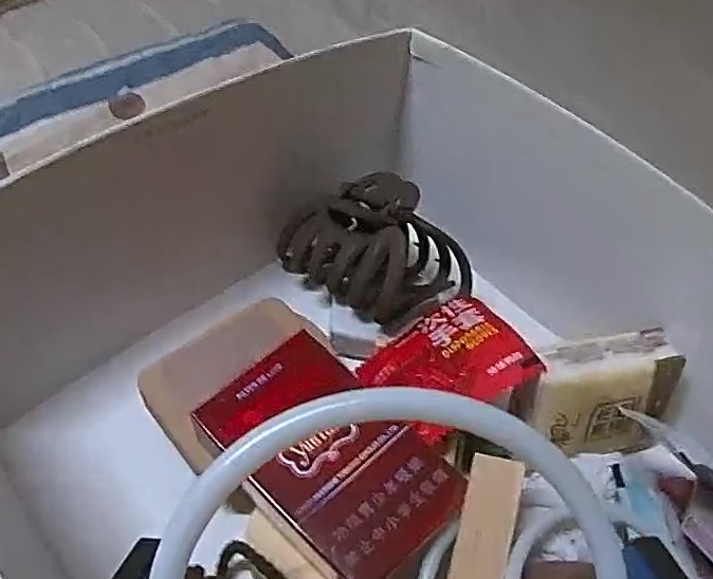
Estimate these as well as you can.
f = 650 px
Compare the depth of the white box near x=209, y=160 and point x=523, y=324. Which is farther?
point x=523, y=324
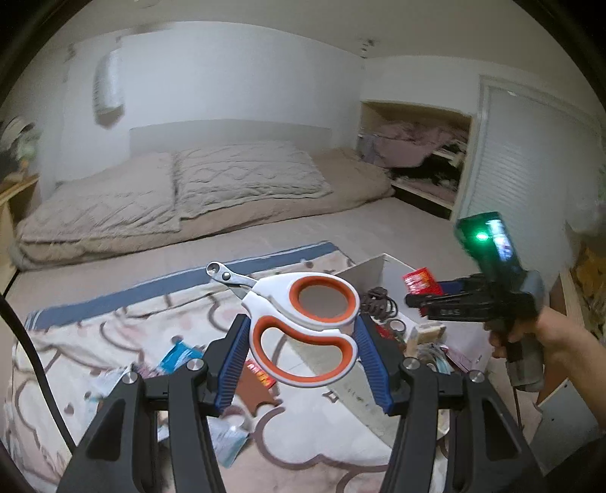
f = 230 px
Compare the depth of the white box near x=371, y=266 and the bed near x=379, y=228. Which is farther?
the bed
